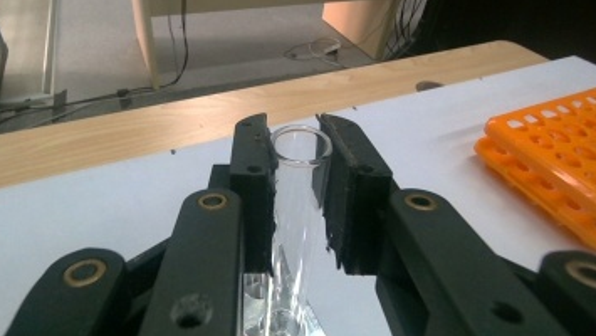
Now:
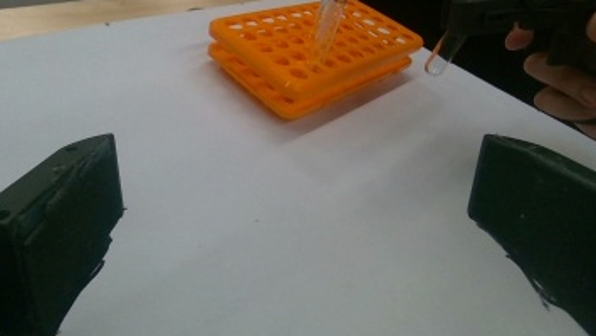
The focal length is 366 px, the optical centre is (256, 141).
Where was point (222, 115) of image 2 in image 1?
[508, 233]
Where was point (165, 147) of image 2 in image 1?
hidden
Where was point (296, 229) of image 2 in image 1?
out of view
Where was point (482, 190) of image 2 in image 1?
on the gripper
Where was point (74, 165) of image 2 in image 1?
on the gripper
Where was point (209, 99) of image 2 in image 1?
[486, 210]
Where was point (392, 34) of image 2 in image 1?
out of view
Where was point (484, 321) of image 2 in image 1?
out of view
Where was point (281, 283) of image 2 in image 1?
out of view
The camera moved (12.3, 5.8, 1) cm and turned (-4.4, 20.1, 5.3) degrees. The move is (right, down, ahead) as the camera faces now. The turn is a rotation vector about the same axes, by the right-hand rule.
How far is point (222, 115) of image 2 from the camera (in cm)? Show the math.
Match in image 1: (508, 233)
Lens distortion: small
Without the rotation = (508, 233) rotated by (4.4, -20.1, -5.3) degrees = (353, 178)
Disparity in x = 353 − 222 = 131 px
Pixels from centre = 353 − 256 = 97 px
Depth = (focal length × move right − pixels from centre × move ahead) ÷ disparity = (366 × 12.3 − 97 × 1) ÷ 131 = (4501.8 − 97) ÷ 131 = 4404.8 ÷ 131 = 33.6 cm
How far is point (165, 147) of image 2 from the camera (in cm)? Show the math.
Match in image 1: hidden, so can't triangulate
Depth by eye ≈ 28.5 cm
